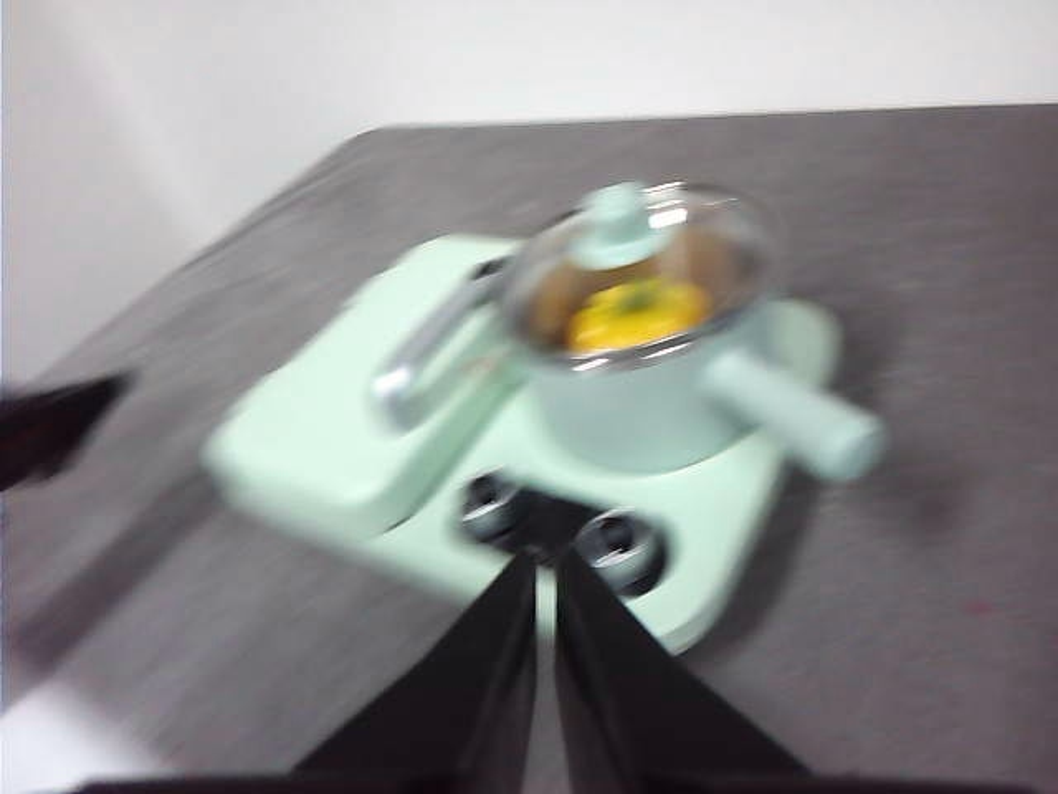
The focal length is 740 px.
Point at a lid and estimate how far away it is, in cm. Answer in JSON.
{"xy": [597, 288], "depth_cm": 46.8}
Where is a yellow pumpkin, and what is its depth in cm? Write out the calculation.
Position in the image: (645, 310)
Edges: (568, 329), (708, 294)
Apparent size = sqrt((708 - 568)^2 + (329 - 294)^2) = 144 px
Real size: about 8.7 cm
Distance = focal length * real size / apparent size = 740 * 8.7 / 144 = 44.7 cm
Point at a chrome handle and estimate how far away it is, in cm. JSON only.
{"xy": [394, 387], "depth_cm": 43.7}
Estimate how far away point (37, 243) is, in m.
1.310
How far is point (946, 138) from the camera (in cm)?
66.3
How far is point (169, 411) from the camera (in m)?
0.709
